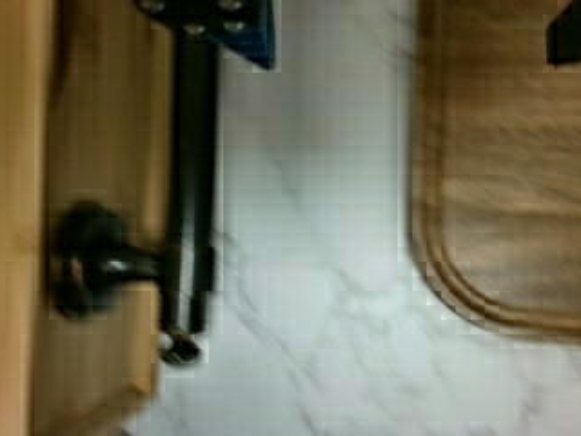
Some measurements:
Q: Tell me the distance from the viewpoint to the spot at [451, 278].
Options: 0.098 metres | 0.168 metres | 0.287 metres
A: 0.287 metres
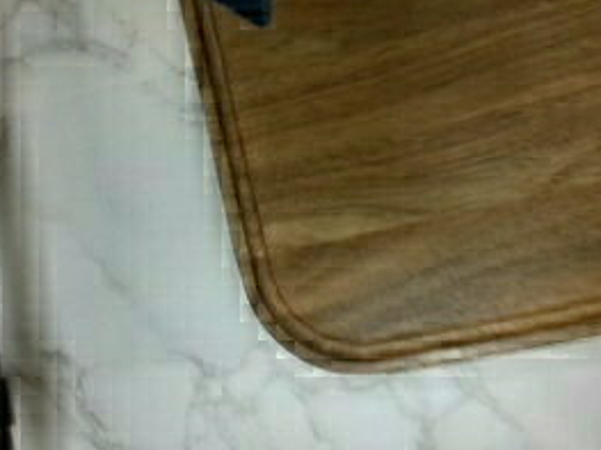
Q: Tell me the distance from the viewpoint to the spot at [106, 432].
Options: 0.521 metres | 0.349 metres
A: 0.349 metres
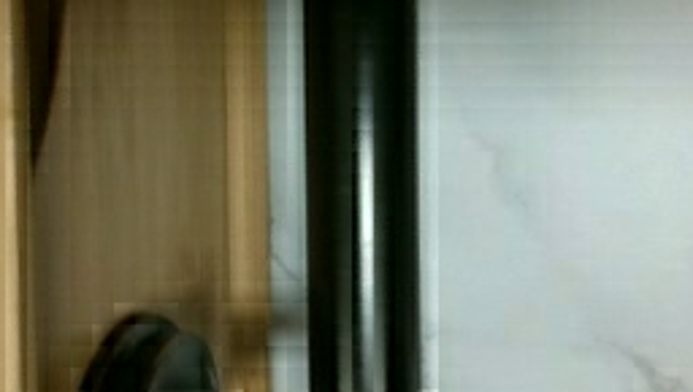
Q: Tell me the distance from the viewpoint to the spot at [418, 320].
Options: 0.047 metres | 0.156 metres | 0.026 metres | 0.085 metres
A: 0.156 metres
